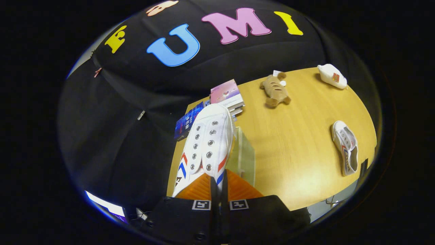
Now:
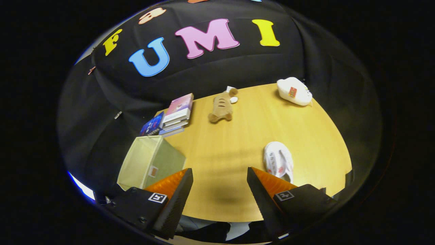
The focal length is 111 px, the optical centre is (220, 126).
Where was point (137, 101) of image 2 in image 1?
[162, 96]
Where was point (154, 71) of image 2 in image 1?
[183, 59]
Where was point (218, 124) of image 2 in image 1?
[277, 108]
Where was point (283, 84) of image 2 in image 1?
[324, 69]
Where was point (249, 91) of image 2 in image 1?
[292, 75]
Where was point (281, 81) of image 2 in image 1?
[320, 66]
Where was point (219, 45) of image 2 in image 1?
[252, 32]
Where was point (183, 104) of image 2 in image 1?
[230, 90]
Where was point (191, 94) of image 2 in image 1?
[233, 80]
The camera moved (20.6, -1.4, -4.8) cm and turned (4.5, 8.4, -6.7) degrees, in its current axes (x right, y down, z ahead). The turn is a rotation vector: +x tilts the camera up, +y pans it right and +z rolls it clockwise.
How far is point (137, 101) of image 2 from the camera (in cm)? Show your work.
In image 1: (162, 96)
Lens distortion: too large to triangulate
Depth ≈ 80.6 cm
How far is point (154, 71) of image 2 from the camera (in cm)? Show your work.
In image 1: (183, 59)
Lens distortion: too large to triangulate
Depth ≈ 60.0 cm
